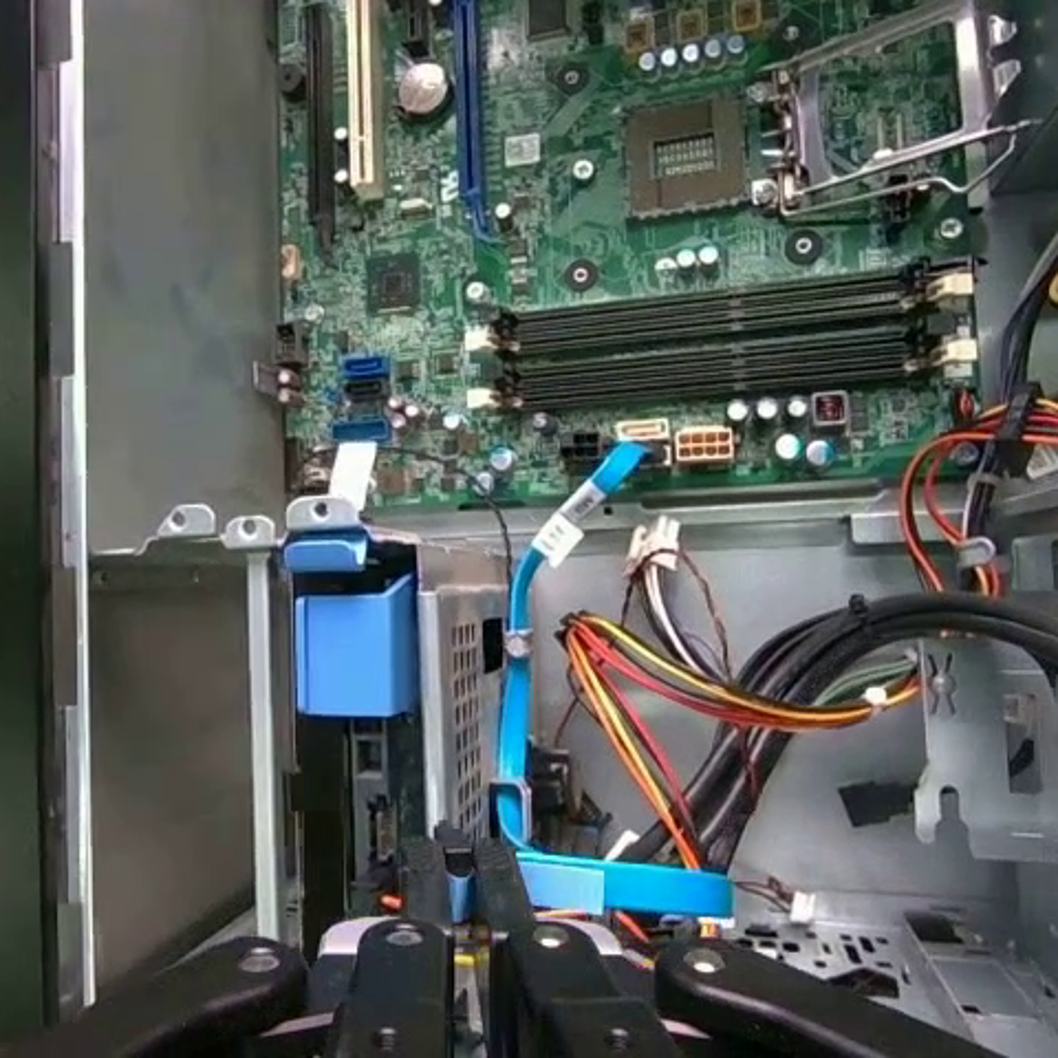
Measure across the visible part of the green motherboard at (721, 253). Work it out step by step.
Physical span ≈ 24.4 cm
Opposite edges: (283, 253), (968, 253)
Span in pixels = 968 - 283 = 685 px
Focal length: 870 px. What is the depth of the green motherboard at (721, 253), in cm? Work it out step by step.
Depth = focal length * physical span / span in pixels = 870 * 24.4 / 685 = 31.0 cm
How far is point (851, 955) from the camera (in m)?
0.273
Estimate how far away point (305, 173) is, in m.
0.354
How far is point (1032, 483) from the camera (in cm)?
24.6
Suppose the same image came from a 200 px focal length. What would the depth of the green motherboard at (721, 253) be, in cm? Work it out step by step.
Depth = focal length * physical span / span in pixels = 200 * 24.4 / 685 = 7.1 cm
